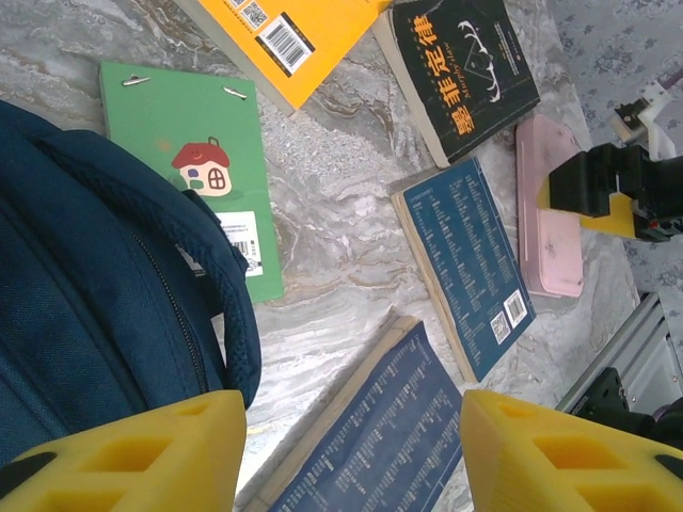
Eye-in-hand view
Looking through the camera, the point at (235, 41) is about 27.6 cm away.
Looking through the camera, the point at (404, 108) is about 38.9 cm away.
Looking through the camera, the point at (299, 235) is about 30.5 cm away.
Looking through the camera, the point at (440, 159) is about 39.7 cm away.
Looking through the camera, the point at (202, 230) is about 18.6 cm away.
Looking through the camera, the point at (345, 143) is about 34.1 cm away.
